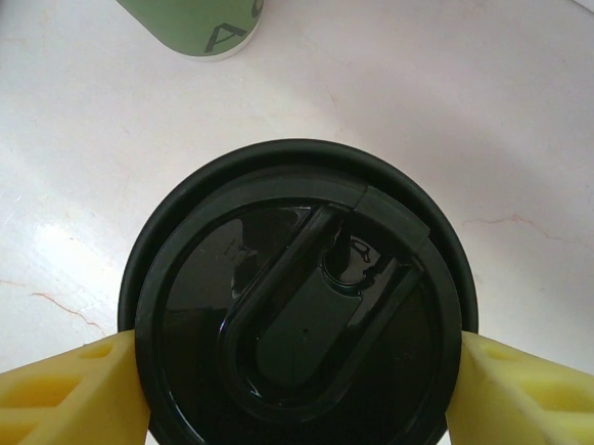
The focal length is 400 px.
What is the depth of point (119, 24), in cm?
22.4
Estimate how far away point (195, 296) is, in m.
0.086
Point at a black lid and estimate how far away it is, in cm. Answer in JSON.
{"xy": [299, 292], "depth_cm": 8.5}
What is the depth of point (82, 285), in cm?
22.1
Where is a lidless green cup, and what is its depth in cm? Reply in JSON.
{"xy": [203, 10], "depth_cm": 15.8}
